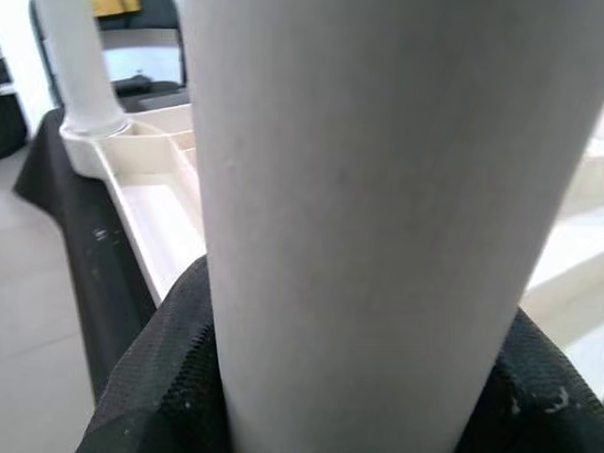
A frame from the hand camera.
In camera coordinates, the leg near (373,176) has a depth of 5 centimeters.
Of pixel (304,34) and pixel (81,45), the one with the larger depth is pixel (81,45).
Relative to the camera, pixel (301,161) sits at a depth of 5 centimeters.
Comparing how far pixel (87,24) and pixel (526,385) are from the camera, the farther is pixel (87,24).
